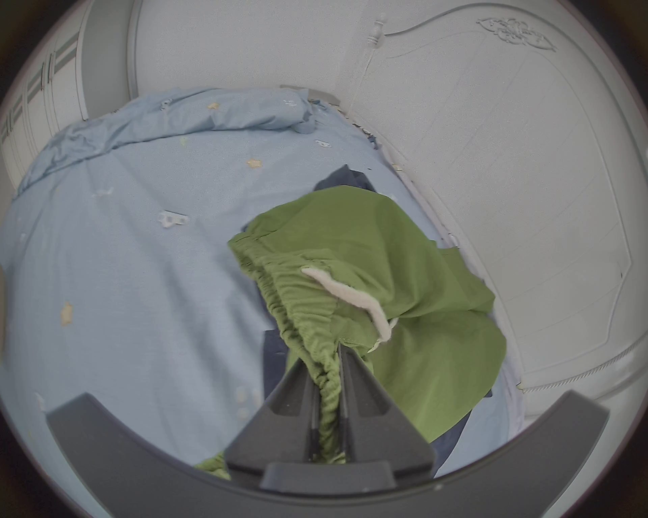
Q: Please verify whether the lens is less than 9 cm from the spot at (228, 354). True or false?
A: False
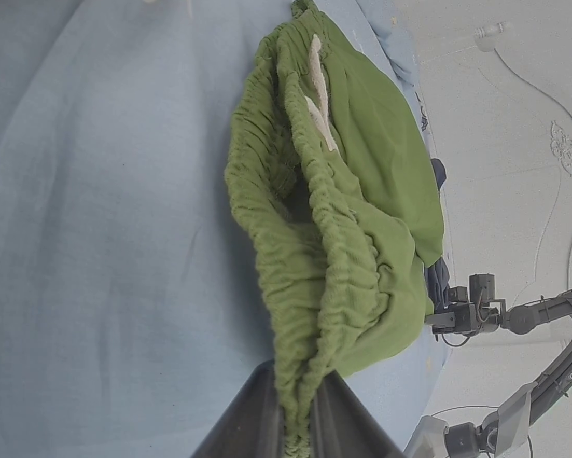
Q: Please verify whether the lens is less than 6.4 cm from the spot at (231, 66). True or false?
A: False
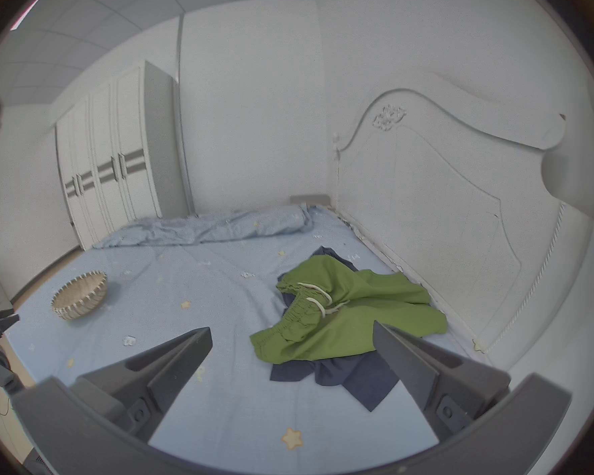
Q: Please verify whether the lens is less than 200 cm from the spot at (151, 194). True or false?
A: True
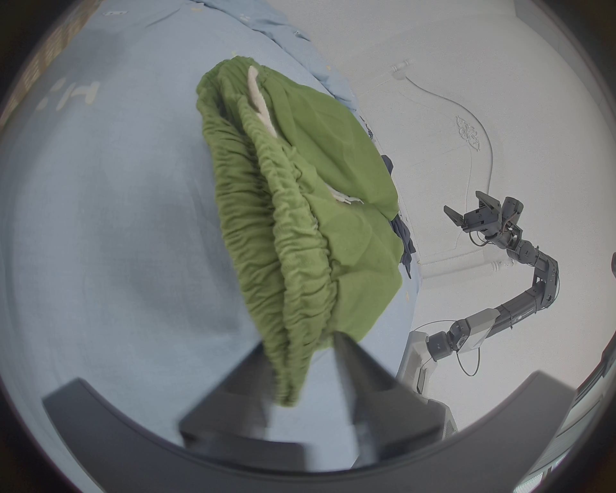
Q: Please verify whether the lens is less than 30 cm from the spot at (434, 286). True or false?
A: False
